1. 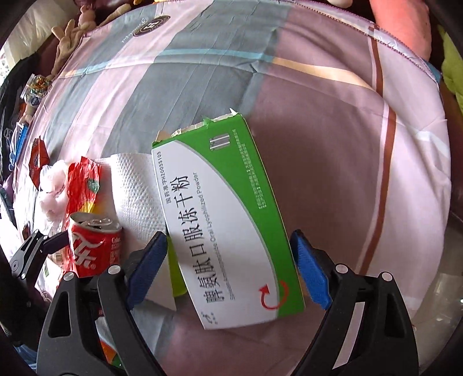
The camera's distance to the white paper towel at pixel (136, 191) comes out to 0.121 m.
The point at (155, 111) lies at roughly 0.168 m from the camera.
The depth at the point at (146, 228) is 0.120 m.
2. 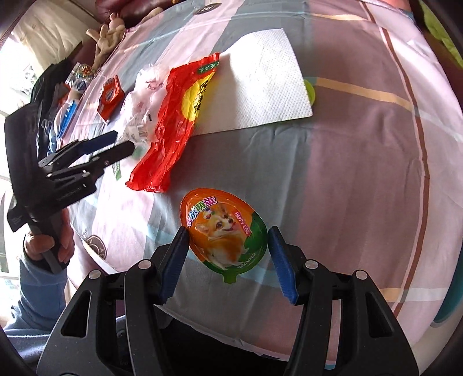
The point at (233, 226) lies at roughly 0.105 m from the camera.
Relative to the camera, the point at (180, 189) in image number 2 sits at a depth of 0.185 m.
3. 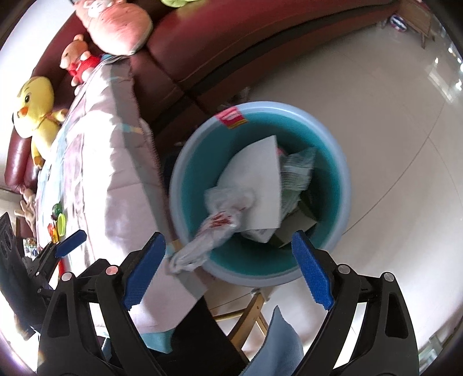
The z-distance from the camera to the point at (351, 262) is 0.468 m.
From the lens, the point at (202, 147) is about 0.259 m away.
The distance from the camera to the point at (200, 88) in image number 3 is 0.504 m.
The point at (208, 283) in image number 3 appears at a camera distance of 0.213 m.
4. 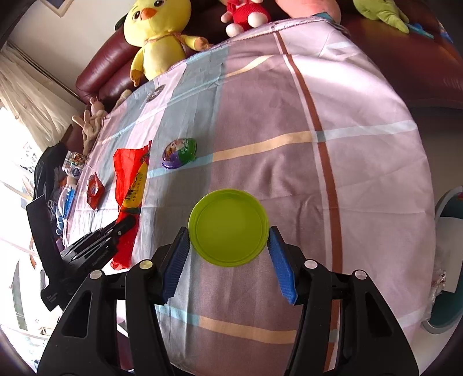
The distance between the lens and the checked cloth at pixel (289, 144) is 0.191 m.
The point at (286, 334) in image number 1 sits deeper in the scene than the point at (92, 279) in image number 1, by 0.051 m.
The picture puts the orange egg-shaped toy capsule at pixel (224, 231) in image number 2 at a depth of 0.104 m.
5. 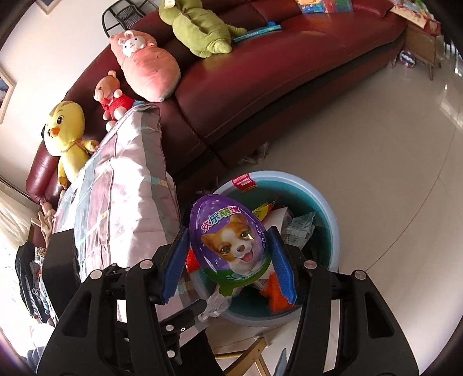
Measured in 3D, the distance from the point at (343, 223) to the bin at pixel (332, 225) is 0.457 m.
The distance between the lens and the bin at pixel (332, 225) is 0.193 m.
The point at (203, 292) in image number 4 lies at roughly 0.170 m from the camera.
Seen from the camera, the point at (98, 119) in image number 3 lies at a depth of 0.250 m.
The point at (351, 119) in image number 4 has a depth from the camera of 0.163 m.
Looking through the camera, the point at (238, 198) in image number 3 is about 0.246 m away.
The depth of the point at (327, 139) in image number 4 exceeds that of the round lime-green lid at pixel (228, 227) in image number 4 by 0.056 m.
